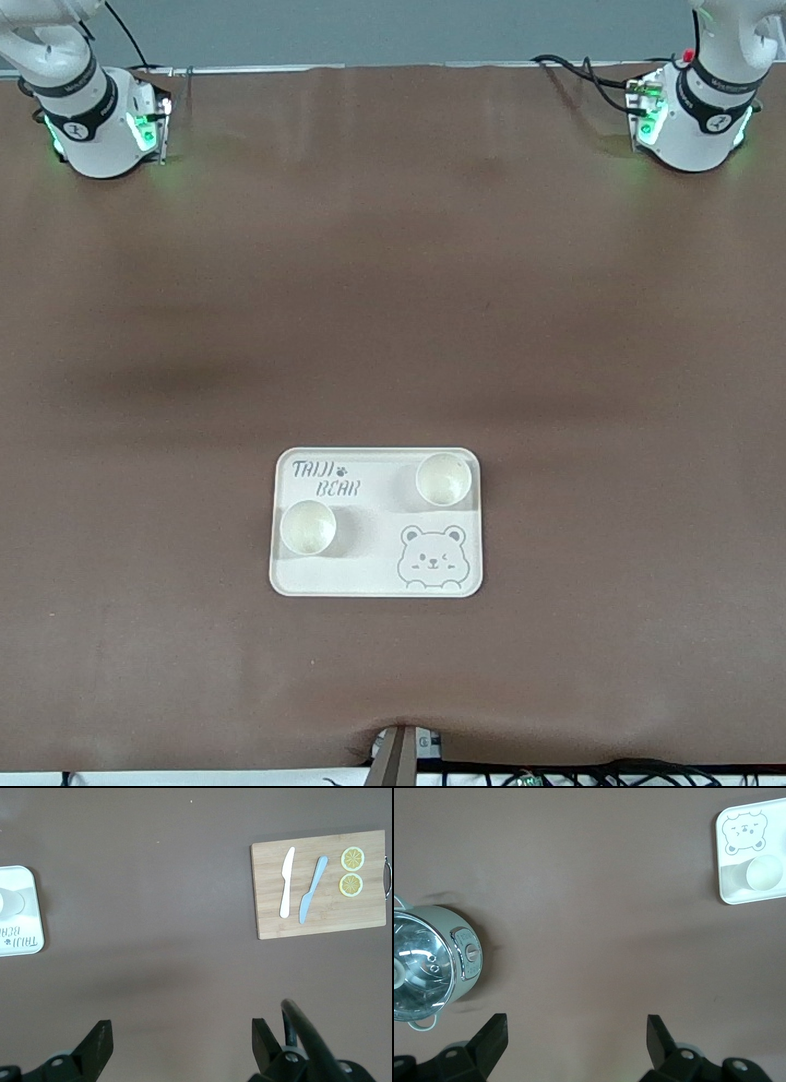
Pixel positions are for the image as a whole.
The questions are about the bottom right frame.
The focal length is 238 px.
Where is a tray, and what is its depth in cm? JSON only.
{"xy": [736, 897], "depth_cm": 57.7}
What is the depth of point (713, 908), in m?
0.587
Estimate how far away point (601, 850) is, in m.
0.567
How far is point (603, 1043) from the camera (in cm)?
65.9
